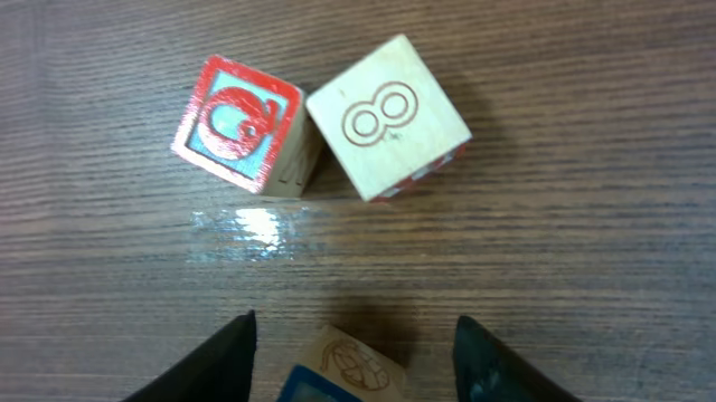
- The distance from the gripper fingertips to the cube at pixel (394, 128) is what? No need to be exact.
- 2 in
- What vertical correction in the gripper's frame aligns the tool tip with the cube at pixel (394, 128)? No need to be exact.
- 2 in up
